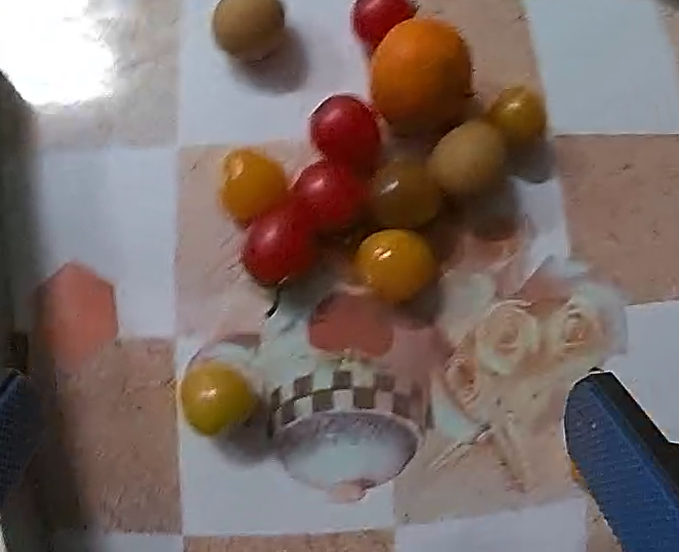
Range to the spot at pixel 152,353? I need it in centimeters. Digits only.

19.3

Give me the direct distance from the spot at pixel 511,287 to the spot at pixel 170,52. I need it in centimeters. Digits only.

14.4

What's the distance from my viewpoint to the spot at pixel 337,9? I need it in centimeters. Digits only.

21.8

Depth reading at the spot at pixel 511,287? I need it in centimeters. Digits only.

20.5

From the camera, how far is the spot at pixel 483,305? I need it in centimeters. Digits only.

20.3

